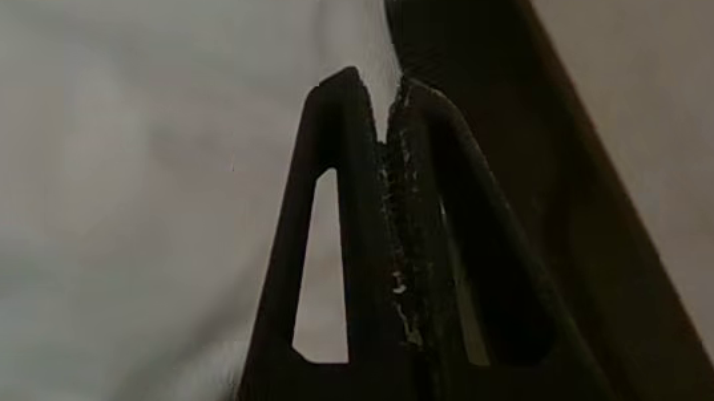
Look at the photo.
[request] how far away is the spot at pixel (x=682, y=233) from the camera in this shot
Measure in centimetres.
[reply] Maybe 36.5 cm.
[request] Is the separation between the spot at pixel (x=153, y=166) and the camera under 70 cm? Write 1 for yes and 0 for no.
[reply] 1
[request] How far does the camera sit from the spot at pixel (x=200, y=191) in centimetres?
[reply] Approximately 33.1 cm.
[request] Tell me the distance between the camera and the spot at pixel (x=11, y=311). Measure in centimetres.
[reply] Around 32.6 cm.
